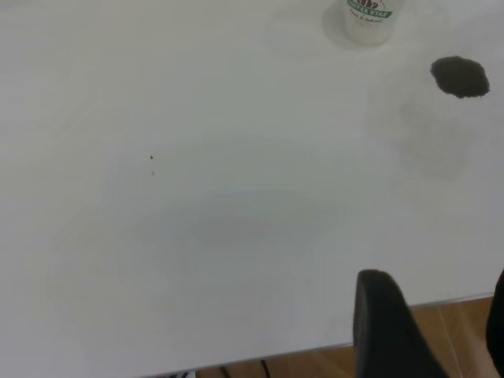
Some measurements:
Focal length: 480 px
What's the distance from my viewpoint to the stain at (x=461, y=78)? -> around 590 millimetres
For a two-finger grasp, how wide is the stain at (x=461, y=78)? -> around 61 millimetres
